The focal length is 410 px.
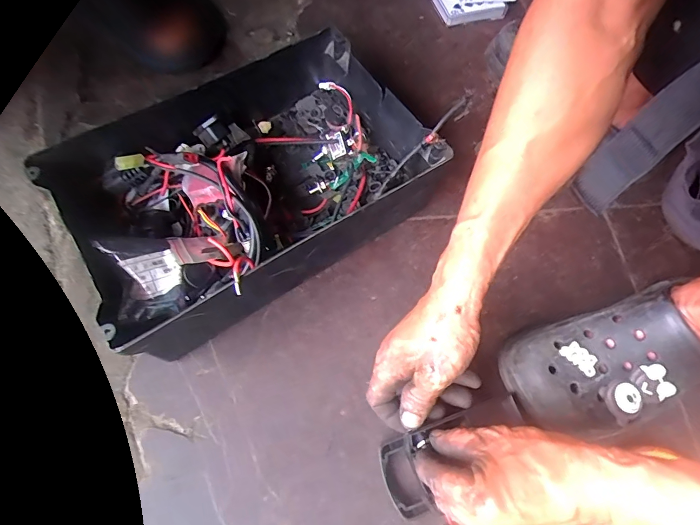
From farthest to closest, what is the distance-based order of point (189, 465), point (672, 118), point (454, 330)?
point (189, 465), point (454, 330), point (672, 118)

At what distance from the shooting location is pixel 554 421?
33.8cm

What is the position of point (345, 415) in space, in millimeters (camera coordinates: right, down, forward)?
(-4, 137, 368)

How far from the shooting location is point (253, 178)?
427mm

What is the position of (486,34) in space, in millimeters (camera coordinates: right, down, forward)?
(184, -306, 553)

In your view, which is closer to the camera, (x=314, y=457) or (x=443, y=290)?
(x=443, y=290)

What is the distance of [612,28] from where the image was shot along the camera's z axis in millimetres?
259

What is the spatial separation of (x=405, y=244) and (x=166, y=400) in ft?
0.901

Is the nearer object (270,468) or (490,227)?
(490,227)

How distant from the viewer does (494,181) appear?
295 mm

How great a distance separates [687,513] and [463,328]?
6.05 inches

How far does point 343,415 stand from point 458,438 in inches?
4.19

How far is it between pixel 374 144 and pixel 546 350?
0.280 metres

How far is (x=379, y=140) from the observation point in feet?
1.528

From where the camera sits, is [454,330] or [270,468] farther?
[270,468]

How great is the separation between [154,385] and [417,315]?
9.61 inches

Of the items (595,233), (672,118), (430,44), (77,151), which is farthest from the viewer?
(430,44)

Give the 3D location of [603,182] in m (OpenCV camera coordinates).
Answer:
(0.182, -0.058, 0.295)

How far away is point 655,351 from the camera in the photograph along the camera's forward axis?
33.4 cm

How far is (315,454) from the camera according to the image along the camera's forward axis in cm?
35.5

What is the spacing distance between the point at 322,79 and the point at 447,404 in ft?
1.244

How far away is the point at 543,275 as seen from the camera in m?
0.435

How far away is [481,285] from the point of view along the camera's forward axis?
303 millimetres
